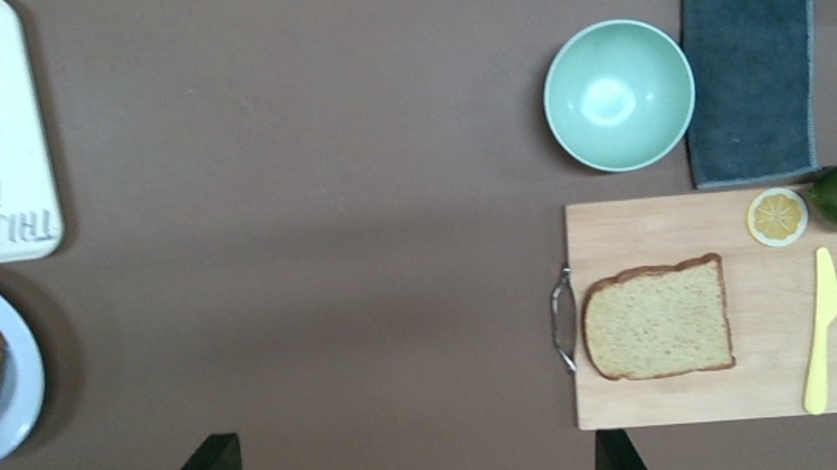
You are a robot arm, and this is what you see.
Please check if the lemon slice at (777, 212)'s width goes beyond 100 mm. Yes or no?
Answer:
no
